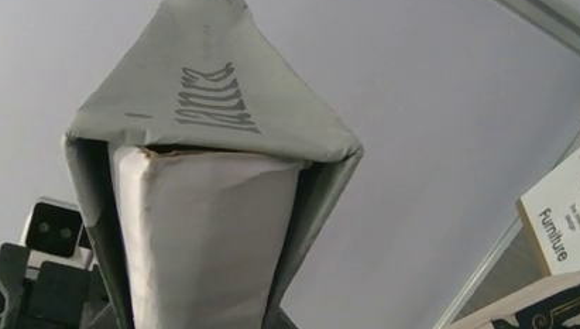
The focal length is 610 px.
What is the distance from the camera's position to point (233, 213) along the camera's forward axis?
7.6 cm

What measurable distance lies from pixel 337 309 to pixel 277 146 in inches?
31.74

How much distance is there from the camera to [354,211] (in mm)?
816

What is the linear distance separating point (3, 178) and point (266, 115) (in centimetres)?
72.0

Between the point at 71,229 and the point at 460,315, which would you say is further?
the point at 460,315

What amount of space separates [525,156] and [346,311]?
309 mm

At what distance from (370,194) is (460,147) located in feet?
0.417

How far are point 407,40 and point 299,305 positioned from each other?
1.217 feet

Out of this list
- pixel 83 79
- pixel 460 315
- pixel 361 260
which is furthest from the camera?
pixel 361 260

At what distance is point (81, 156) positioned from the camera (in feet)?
0.253

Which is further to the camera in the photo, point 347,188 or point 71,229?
point 347,188

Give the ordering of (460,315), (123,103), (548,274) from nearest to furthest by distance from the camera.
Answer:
(123,103)
(548,274)
(460,315)

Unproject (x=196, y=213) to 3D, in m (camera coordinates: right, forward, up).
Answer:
(-0.012, 0.074, -0.006)

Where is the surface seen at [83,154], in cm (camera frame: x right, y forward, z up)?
(-2.7, 7.7, 0.1)

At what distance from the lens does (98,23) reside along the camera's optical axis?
69.0 cm

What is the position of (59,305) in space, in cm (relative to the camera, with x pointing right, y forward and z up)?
(-16.1, 40.7, -9.9)

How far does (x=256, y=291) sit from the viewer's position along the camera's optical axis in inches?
3.25

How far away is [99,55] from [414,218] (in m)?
0.452

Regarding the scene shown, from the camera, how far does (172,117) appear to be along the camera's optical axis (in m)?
0.077

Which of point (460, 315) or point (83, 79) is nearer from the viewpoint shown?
point (83, 79)

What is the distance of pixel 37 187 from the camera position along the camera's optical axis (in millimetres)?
722

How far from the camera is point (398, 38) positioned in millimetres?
765

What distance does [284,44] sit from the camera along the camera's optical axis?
0.742 m
